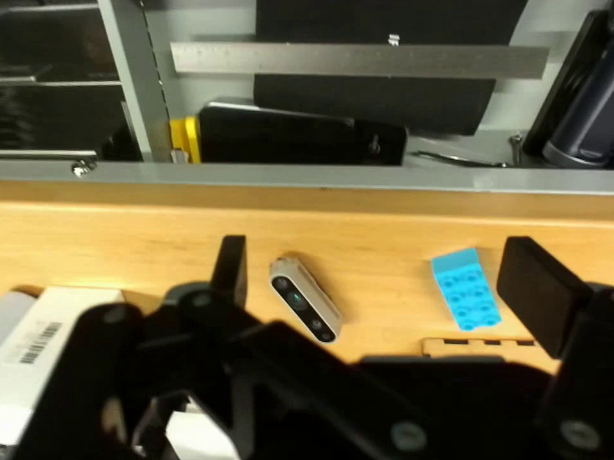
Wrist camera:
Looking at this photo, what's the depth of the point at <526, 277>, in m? 0.148
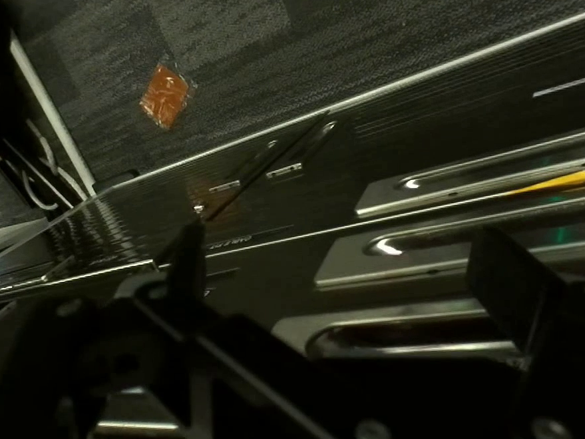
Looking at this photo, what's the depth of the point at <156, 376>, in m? 0.113
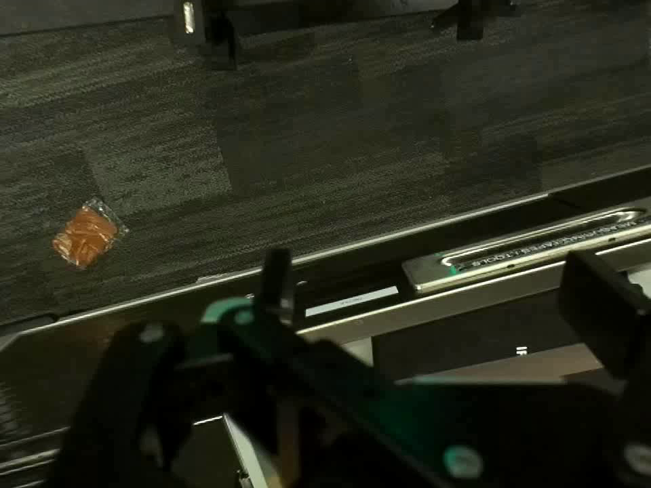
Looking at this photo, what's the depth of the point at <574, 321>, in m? 0.152
